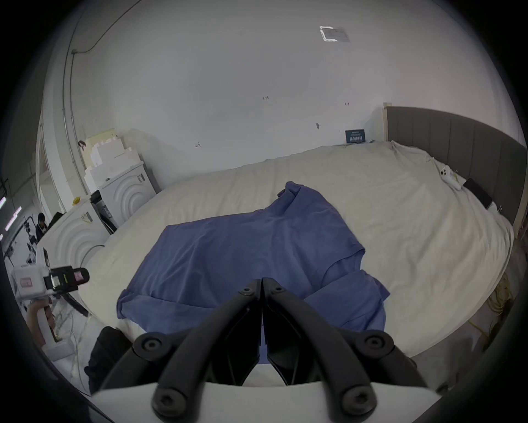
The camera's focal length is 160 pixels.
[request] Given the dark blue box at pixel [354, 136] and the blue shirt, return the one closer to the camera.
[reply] blue shirt
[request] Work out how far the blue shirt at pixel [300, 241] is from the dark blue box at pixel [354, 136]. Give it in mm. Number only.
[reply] 1156
